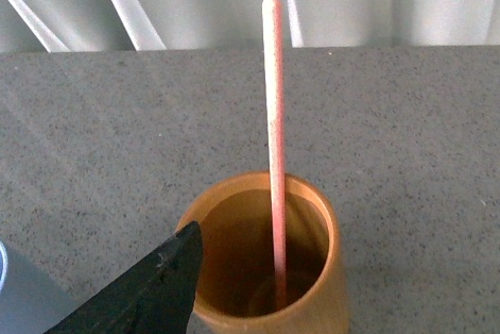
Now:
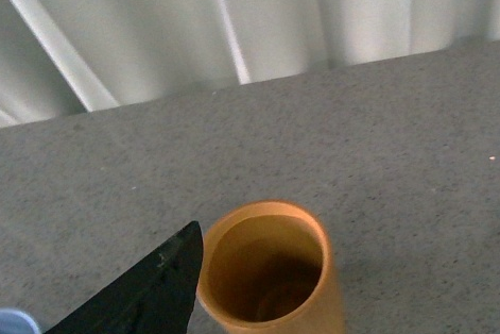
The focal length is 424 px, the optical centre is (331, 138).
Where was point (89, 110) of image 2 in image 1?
[136, 48]
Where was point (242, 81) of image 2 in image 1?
[294, 44]
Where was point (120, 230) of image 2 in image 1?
[136, 175]
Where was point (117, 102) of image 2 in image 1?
[164, 45]
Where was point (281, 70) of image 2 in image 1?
[338, 39]
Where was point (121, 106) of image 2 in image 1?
[168, 50]
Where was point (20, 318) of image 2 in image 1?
out of view
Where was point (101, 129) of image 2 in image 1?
[143, 69]
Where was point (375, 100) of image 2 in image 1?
[435, 88]
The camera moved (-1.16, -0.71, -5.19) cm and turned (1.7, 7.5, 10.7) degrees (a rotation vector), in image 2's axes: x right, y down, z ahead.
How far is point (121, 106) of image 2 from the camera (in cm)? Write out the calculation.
Same point in image 1: (168, 50)
Lens distortion: small
Without the rotation = (168, 50) rotated by (-1.7, -7.5, -10.7) degrees = (88, 97)
Shift in x = 88 - 121 = -33 px
Pixels from centre = 88 - 331 = -243 px
Depth = (focal length * move right - pixels from centre * move ahead) / shift = (424 * (-1.16) - (-243) * (-5.19)) / (-33) = (-491.84 - 1261.17) / (-33) = -1753.01 / (-33) = 53.1 cm
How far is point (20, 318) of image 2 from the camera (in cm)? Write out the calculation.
Same point in image 1: out of view, so can't triangulate
Depth by eye: about 26.3 cm
